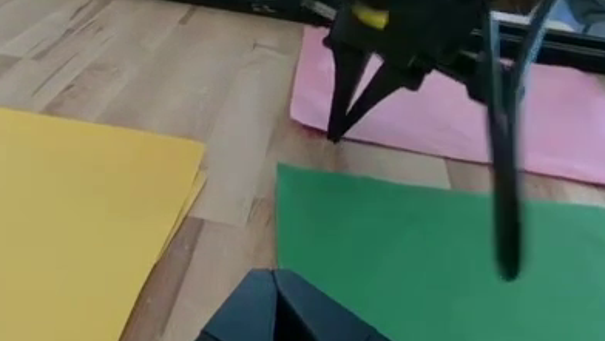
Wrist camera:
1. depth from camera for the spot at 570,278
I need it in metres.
Its depth is about 0.315 metres.
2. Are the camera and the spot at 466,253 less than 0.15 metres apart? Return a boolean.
False
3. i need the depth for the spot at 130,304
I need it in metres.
I'd say 0.233 metres.
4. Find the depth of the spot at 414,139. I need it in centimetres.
About 41.9 centimetres from the camera.
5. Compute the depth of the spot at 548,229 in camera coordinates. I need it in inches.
Its depth is about 13.9 inches.
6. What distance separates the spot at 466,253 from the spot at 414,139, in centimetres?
I'd say 12.8 centimetres.
